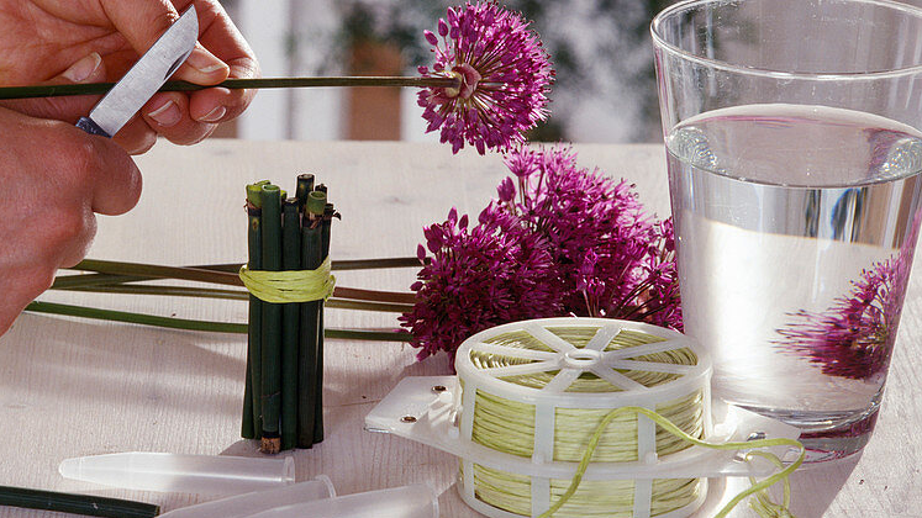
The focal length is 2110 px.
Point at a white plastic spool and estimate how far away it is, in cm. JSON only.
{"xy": [614, 366], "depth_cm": 59.2}
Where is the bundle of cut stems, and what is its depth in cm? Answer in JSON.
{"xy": [288, 321], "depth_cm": 63.1}
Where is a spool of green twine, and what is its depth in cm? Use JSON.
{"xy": [580, 418], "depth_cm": 57.3}
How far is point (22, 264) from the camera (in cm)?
61.0
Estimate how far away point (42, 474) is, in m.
0.622
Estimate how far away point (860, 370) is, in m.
0.614
